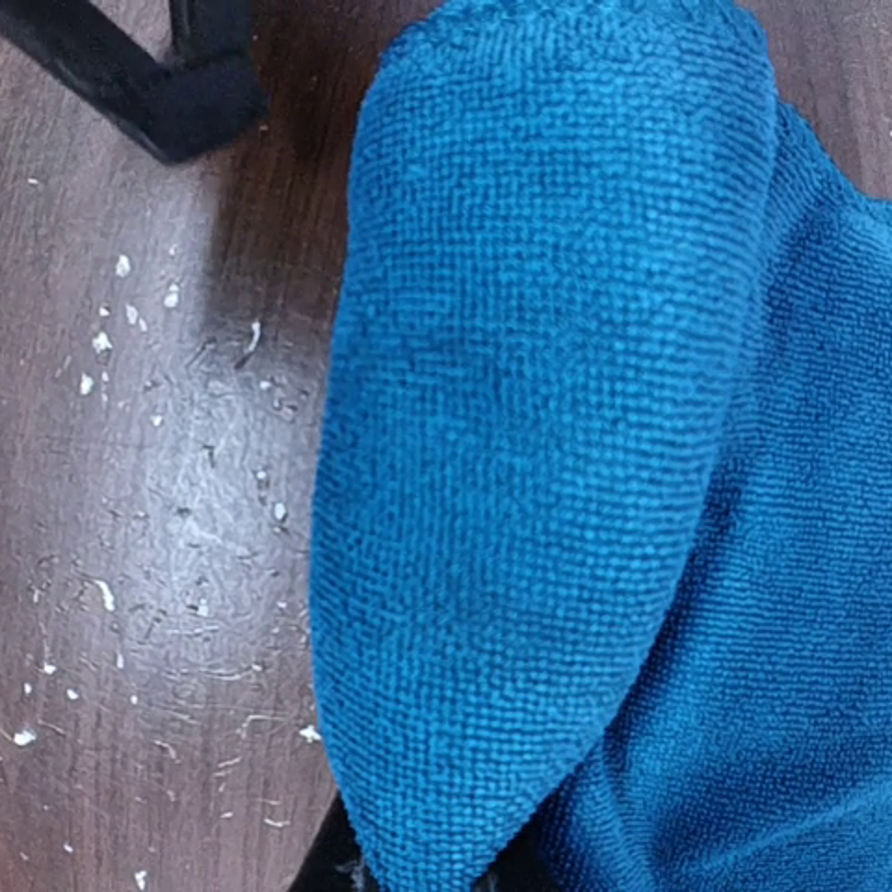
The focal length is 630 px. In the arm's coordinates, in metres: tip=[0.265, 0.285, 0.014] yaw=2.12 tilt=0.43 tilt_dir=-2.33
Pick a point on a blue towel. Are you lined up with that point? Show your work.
Blue towel: pixel (656, 549)
Spot straight below the gripper: (430, 760)
Error right in the image ≈ 0.026 m
Error up in the image ≈ 0.045 m
Image right, in the arm's axes = (cos(yaw), sin(yaw)) = (cos(2.12), sin(2.12)) = (-0.522, 0.853)
Image up, in the arm's axes = (-sin(yaw), cos(yaw)) = (-0.853, -0.522)
Move = error right × image right + error up × image up = 0.026 × (-0.522, 0.853) + 0.045 × (-0.853, -0.522) = (-0.052, -0.001) m
New position = tip + move = (0.265, 0.285) + (-0.052, -0.001) = (0.213, 0.284) m
Length of the move = √((-0.052)² + (-0.001)²) = 0.052 m
Lined up (within 0.02 m)? 0.052 ≥ 0.02, so no
